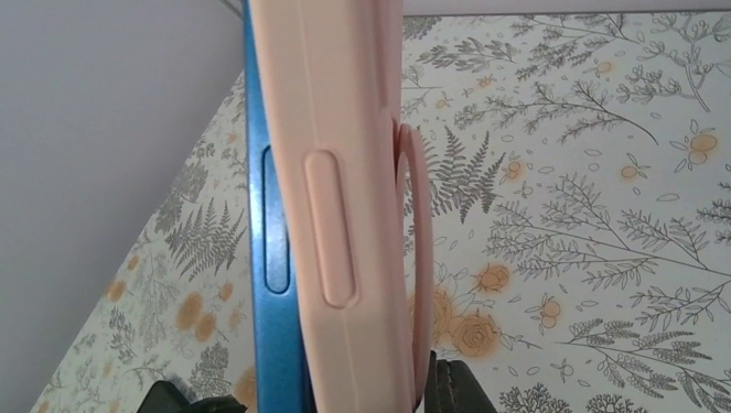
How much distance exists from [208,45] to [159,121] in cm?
13.0

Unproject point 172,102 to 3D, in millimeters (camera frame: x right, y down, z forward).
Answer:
(-270, -145, 696)

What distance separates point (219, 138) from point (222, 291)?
23.9 centimetres

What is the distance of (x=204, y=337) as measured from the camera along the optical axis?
47.1 cm

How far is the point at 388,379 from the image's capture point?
57 mm

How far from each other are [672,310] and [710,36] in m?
0.18

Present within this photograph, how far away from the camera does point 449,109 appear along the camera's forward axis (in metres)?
0.40

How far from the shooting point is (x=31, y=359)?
66.4cm

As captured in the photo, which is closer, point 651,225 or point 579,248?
point 651,225

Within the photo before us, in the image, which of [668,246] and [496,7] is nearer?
[668,246]

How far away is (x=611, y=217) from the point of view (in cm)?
27.4

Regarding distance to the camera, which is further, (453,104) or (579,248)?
(453,104)

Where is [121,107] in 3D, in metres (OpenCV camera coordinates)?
(-0.320, -0.130, 0.657)

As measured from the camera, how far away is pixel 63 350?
68.4 centimetres

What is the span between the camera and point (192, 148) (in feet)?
2.38

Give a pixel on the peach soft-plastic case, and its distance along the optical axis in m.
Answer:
(333,120), 0.050 m

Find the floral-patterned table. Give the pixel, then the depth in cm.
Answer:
[653, 230], 25.6 cm

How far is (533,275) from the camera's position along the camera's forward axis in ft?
0.95

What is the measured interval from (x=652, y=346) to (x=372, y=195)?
24.5 cm
